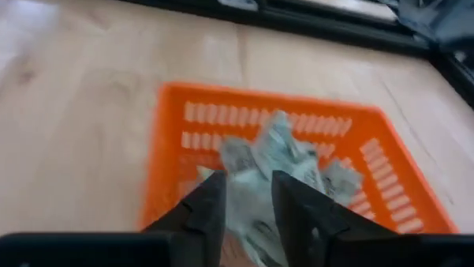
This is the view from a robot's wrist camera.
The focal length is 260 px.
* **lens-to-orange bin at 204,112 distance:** 162 mm.
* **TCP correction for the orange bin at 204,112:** 23 mm to the left, 13 mm up.
